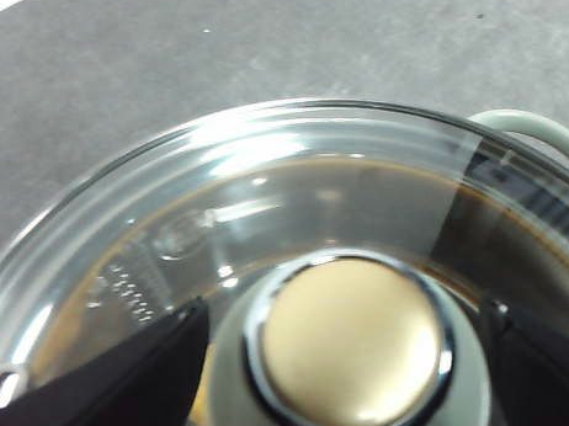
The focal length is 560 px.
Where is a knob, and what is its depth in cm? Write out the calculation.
Position in the image: (350, 363)
Endpoints: (289, 281), (413, 404)
Size in the image = sqrt((413 - 289)^2 + (404 - 281)^2) = 175 px
Real size: about 3.8 cm
Distance = focal length * real size / size in the image = 560 * 3.8 / 175 = 12.2 cm
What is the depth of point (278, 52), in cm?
44.0
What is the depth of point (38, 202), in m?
0.362
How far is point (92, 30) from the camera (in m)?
0.449
